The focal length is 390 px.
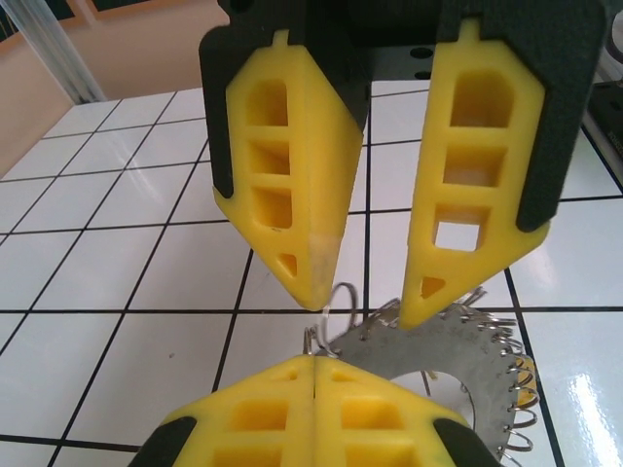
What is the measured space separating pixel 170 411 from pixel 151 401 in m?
0.02

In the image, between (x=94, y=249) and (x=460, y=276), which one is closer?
(x=460, y=276)

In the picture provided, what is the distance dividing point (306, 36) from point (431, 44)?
0.04m

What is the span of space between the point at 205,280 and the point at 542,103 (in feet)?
0.97

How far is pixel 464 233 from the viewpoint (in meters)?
0.30

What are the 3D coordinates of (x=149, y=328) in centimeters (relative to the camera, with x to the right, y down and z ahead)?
(-12.7, 7.3, 30.3)

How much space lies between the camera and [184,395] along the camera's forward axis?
26.0cm

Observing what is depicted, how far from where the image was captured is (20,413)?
27.6cm

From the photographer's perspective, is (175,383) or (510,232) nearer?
(510,232)

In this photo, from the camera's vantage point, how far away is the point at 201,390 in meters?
0.26

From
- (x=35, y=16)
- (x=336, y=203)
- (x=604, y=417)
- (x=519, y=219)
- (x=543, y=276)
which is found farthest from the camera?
(x=35, y=16)

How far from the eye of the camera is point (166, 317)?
0.31 meters

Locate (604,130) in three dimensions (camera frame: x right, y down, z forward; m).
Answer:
(0.268, -0.095, 0.346)

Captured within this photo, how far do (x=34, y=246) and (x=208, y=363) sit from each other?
0.885 ft

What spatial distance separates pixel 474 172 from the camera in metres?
0.08

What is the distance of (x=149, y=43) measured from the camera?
0.63m

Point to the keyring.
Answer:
(443, 352)

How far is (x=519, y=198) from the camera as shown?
0.239ft
